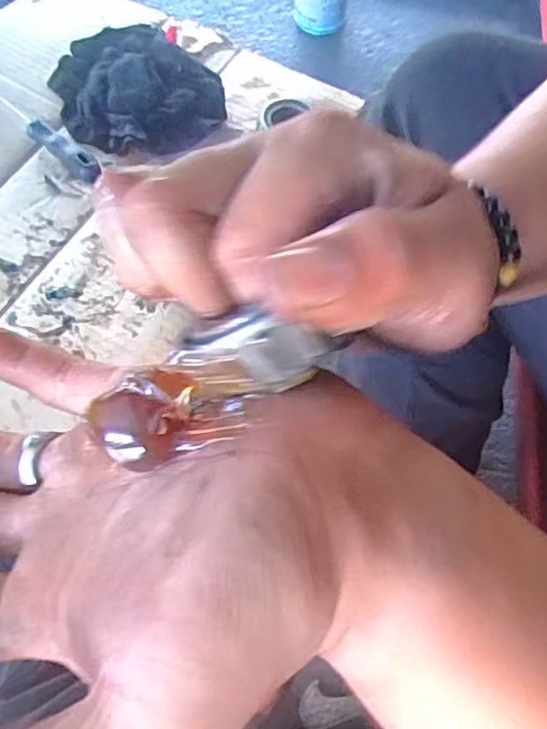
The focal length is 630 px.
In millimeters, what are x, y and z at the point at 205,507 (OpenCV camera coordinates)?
(-15, 32, 139)

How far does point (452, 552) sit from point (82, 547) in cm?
9.4

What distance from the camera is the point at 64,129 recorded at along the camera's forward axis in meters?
0.682

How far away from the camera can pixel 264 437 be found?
0.150 meters

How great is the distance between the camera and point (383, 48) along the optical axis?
77.8cm

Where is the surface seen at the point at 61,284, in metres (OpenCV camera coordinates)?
(-0.203, -0.076, 0.608)

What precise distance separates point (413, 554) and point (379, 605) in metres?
0.014

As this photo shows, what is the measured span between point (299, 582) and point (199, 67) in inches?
27.87

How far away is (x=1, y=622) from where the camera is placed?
165mm

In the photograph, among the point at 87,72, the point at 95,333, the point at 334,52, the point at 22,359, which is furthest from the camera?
the point at 334,52

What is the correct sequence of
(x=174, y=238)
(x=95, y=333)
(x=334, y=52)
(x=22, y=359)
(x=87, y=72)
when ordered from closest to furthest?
(x=174, y=238)
(x=22, y=359)
(x=95, y=333)
(x=87, y=72)
(x=334, y=52)

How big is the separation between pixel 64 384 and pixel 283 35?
719mm

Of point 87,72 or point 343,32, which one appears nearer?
point 87,72

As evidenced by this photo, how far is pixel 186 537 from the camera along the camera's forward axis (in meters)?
0.134

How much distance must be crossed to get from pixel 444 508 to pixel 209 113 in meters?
0.642

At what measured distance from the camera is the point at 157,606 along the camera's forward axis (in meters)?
0.128

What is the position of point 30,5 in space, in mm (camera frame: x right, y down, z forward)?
(-291, -431, 774)

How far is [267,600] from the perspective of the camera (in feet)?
0.414

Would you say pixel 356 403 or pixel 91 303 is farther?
pixel 91 303

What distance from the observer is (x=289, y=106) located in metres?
0.689

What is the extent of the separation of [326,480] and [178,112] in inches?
25.15

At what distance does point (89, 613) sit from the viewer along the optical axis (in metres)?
0.142

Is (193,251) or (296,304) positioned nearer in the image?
(296,304)
